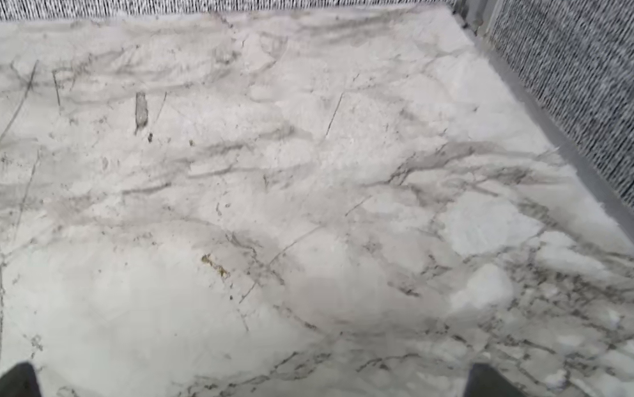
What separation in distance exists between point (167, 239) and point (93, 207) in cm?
5.3

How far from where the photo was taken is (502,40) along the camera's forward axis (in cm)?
47.2

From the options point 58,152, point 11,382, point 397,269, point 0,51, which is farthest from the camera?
point 0,51

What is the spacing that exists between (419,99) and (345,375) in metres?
0.21

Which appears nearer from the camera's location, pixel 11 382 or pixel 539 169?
pixel 11 382

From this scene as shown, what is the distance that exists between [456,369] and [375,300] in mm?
44

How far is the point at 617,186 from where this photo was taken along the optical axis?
1.196 ft

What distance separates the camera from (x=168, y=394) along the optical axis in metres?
0.19

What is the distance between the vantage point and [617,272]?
259mm

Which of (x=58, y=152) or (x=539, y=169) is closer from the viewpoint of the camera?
(x=58, y=152)

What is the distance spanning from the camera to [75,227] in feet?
0.77

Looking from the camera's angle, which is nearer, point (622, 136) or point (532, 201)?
point (532, 201)

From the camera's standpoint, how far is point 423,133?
0.32 metres

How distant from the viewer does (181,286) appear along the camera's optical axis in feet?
0.73

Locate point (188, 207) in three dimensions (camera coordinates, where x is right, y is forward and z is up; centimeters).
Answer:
(-8.0, 25.4, -0.5)

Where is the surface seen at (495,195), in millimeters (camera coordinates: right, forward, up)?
(107, 285, 4)

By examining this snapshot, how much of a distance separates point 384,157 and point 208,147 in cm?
11.9

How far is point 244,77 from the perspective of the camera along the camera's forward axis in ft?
1.12

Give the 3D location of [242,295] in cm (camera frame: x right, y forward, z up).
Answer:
(-4.0, 22.4, -4.5)

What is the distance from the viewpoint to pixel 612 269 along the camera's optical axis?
0.853 feet

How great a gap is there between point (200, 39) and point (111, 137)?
0.14 metres

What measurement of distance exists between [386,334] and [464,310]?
0.140 ft

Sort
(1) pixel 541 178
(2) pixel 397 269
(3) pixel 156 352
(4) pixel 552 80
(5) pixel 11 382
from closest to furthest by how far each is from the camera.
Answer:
(5) pixel 11 382
(3) pixel 156 352
(2) pixel 397 269
(1) pixel 541 178
(4) pixel 552 80
